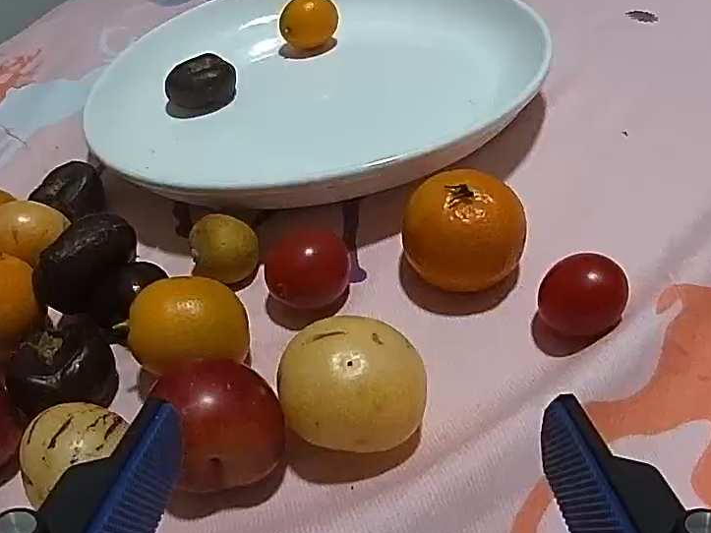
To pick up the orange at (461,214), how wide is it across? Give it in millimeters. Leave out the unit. 43
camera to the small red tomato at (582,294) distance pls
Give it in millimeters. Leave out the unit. 185
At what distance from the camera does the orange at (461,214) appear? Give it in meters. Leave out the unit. 0.201
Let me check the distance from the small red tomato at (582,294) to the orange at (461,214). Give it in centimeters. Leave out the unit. 4.8
